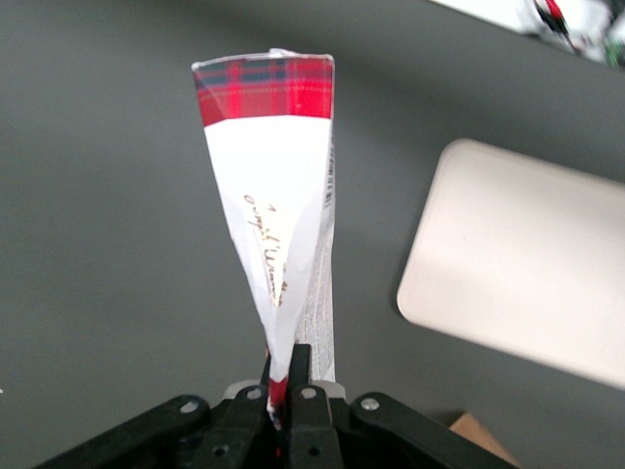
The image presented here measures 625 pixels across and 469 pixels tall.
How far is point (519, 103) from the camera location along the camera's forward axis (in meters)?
0.52

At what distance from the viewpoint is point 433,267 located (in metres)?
0.54

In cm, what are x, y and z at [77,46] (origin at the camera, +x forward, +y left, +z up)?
(54.5, 34.4, 27.9)

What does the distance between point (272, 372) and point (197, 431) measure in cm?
3.2

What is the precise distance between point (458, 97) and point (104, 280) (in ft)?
1.91

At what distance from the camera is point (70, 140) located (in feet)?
1.83

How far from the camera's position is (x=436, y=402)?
0.56m

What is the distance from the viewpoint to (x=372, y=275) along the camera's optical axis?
55.0 centimetres

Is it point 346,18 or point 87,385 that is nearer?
point 346,18

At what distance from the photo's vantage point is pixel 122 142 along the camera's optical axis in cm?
55.4

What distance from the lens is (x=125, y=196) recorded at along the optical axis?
0.56m

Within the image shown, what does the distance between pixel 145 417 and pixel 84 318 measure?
0.57m

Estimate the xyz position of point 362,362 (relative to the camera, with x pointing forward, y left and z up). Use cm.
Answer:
(56.3, -7.1, -18.2)

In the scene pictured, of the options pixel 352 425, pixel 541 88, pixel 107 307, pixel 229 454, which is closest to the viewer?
pixel 229 454

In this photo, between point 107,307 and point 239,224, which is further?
point 107,307

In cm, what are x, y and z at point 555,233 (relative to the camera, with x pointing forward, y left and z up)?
(52.9, -33.7, 0.9)

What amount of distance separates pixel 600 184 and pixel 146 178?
0.64 meters

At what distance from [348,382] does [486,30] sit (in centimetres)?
53.3

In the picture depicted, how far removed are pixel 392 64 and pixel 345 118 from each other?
9.7cm

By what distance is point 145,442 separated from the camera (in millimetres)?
94

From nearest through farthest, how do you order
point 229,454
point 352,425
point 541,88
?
1. point 229,454
2. point 352,425
3. point 541,88

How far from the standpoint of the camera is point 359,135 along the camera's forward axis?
533mm
